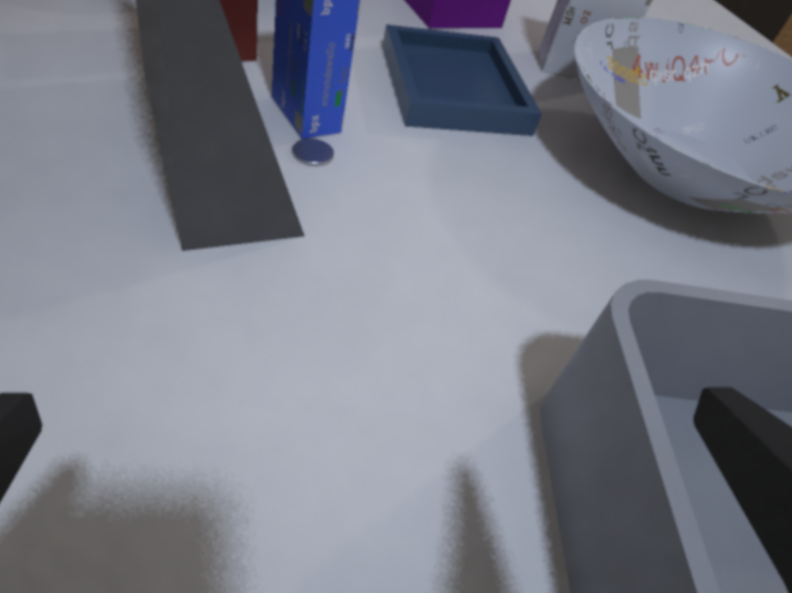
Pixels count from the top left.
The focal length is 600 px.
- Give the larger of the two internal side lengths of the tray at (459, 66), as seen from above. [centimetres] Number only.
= 7.6
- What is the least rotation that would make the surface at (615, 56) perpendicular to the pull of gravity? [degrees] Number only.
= 45
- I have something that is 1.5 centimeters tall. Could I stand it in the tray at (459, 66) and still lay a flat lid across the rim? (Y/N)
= N
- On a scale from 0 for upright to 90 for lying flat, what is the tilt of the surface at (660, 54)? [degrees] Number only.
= 44
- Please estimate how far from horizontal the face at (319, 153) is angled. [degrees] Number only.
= 0
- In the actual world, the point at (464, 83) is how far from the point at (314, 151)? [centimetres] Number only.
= 11.5
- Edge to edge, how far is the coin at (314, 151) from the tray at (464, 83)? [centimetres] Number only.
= 4.8
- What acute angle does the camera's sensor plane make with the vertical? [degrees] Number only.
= 47
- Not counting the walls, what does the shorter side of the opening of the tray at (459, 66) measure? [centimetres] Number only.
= 6.1
